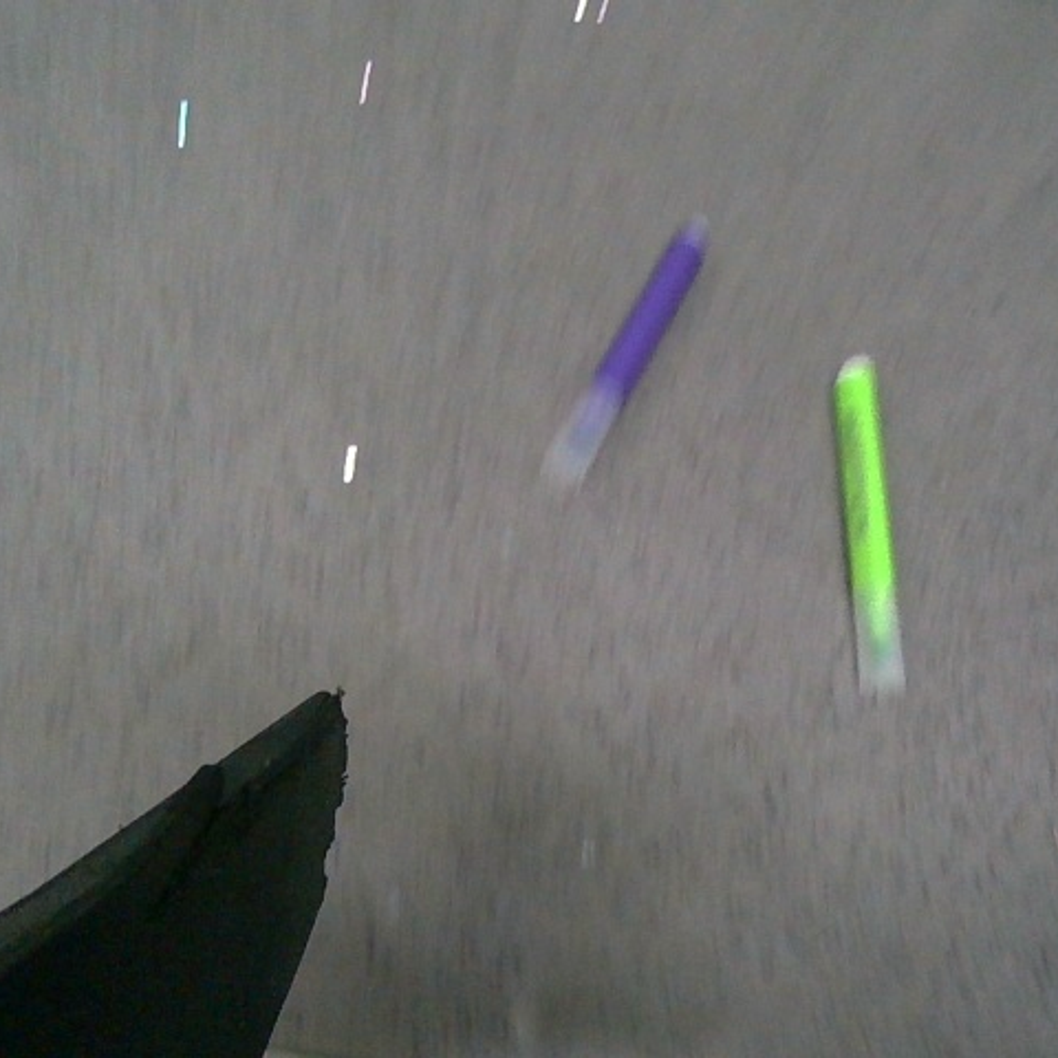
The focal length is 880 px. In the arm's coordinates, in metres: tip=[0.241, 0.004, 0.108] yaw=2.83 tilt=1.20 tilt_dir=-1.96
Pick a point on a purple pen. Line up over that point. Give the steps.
Purple pen: at (571, 452)
Where the gripper would land: (511, 1006)
Gap right in the image ~ 0.002 m
Gap up in the image ~ 0.168 m
Image right, in the arm's axes = (cos(yaw), sin(yaw)) = (cos(2.83), sin(2.83)) = (-0.952, 0.307)
Image up, in the arm's axes = (-sin(yaw), cos(yaw)) = (-0.307, -0.952)
Move = gap right * image right + gap up * image up = 0.002 * (-0.952, 0.307) + 0.168 * (-0.307, -0.952) = (-0.053, -0.159) m
Target = tip + move = (0.241, 0.004) + (-0.053, -0.159) = (0.188, -0.155) m
Length of the move = sqrt((-0.053)**2 + (-0.159)**2) = 0.168 m
Lined up before the move (within 0.02 m)? 0.168 >= 0.02, so no
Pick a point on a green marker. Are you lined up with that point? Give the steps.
Green marker: at (856, 386)
Where the gripper would land: (511, 1006)
Gap right in the image ~ 0.110 m
Gap up in the image ~ 0.214 m
Image right, in the arm's axes = (cos(yaw), sin(yaw)) = (cos(2.83), sin(2.83)) = (-0.952, 0.307)
Image up, in the arm's axes = (-sin(yaw), cos(yaw)) = (-0.307, -0.952)
Move = gap right * image right + gap up * image up = 0.110 * (-0.952, 0.307) + 0.214 * (-0.307, -0.952) = (-0.170, -0.170) m
Target = tip + move = (0.241, 0.004) + (-0.170, -0.170) = (0.071, -0.166) m
Length of the move = sqrt((-0.170)**2 + (-0.170)**2) = 0.240 m
Lined up (within 0.02 m)? 0.240 >= 0.02, so no
